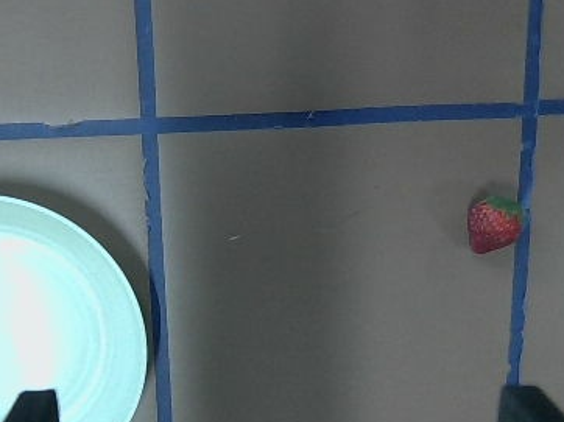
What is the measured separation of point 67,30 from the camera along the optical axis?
1.422 ft

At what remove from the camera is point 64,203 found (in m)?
0.451

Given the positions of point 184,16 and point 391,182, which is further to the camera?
point 391,182

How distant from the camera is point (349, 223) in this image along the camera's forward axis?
0.476 m

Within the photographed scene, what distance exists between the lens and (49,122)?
0.442m

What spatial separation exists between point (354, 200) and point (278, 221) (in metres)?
0.051

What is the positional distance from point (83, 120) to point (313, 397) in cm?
23.9

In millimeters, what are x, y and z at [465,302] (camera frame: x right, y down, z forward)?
(122, 62, 496)

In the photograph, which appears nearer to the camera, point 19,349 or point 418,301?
point 19,349

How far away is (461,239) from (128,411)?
245 millimetres

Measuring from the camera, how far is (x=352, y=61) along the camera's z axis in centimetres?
45.8

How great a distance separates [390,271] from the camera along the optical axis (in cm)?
48.6

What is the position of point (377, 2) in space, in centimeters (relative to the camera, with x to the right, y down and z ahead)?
(5.8, -12.7, 45.3)

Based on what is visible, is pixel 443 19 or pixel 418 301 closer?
pixel 443 19

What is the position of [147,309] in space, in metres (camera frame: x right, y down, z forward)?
(-0.088, 0.064, 0.470)

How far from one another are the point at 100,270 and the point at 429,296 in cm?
21.7

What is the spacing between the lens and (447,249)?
488 millimetres

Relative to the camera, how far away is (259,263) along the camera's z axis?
1.555 ft

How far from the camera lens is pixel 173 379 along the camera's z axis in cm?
48.2

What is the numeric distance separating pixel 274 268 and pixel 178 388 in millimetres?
105

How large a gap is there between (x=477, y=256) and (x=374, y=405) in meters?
0.123
